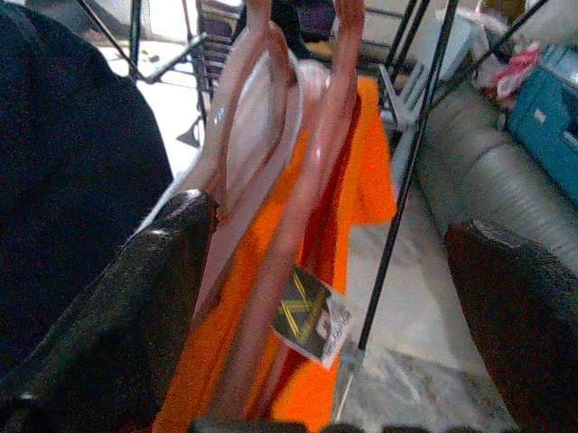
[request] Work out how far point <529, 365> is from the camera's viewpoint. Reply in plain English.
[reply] Relative to the camera, point <529, 365> sits at a depth of 69 millimeters.
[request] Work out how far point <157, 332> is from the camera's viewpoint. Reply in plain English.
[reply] Relative to the camera, point <157, 332> sits at a depth of 67 millimeters.
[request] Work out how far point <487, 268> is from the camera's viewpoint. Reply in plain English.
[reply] Relative to the camera, point <487, 268> sits at a depth of 82 millimeters.
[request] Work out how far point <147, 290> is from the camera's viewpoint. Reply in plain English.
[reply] Relative to the camera, point <147, 290> sits at a depth of 63 millimeters.
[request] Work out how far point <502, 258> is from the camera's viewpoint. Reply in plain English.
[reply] Relative to the camera, point <502, 258> sits at a depth of 76 millimeters.
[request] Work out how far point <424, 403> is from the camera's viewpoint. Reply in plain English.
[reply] Relative to the camera, point <424, 403> sits at a depth of 802 millimeters.
